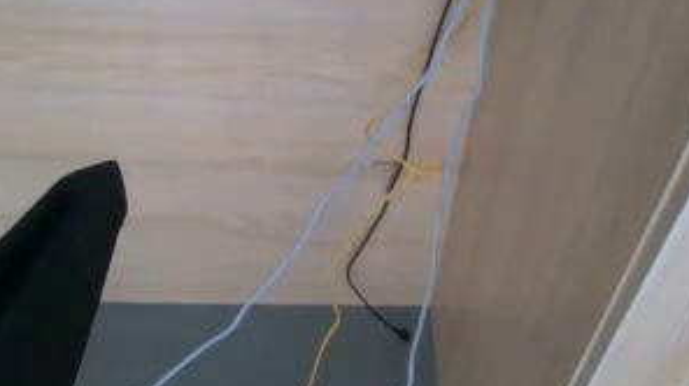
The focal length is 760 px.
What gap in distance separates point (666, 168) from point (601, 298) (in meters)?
0.128

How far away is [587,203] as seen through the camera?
57.3cm

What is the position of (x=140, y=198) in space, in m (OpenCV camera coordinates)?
(-0.289, 0.012, 1.136)

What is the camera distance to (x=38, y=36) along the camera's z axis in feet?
3.100

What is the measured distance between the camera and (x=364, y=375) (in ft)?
3.919

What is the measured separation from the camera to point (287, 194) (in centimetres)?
111.6

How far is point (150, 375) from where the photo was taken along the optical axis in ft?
3.929

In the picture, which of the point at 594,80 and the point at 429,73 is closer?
the point at 594,80

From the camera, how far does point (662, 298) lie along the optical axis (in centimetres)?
48.4

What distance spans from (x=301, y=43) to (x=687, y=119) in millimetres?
593

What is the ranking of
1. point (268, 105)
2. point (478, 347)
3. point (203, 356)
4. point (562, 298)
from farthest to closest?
1. point (203, 356)
2. point (268, 105)
3. point (478, 347)
4. point (562, 298)

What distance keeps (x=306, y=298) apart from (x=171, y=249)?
0.233m

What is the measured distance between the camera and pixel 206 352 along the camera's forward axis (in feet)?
4.004

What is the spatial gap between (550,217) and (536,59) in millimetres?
157

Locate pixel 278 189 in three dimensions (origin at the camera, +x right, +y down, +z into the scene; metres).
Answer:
(-0.090, -0.001, 1.109)

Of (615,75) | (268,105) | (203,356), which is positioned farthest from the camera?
(203,356)

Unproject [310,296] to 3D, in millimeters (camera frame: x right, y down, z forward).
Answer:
(-51, 172, 1273)

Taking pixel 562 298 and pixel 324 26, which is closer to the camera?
pixel 562 298

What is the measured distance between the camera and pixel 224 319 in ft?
4.127

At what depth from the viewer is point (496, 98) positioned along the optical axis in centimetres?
86.1

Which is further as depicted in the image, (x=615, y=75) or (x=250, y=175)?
(x=250, y=175)

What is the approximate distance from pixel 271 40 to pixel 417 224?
1.188 ft

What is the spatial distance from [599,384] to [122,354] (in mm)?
853
